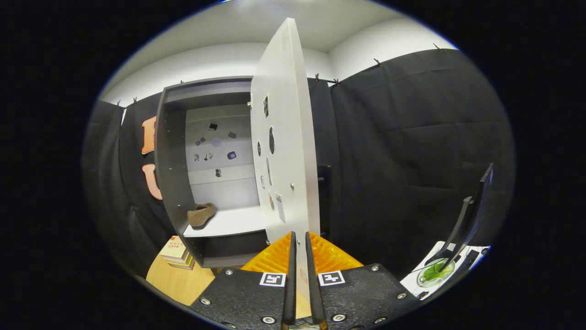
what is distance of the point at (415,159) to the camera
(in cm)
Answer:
Roughly 75.5 cm
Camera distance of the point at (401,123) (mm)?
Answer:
Roughly 787 mm
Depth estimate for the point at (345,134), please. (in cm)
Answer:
Roughly 115.6 cm
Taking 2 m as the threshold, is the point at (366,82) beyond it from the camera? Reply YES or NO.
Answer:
NO
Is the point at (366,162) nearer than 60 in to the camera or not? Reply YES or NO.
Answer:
YES
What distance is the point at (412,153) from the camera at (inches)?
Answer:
Roughly 30.2 in
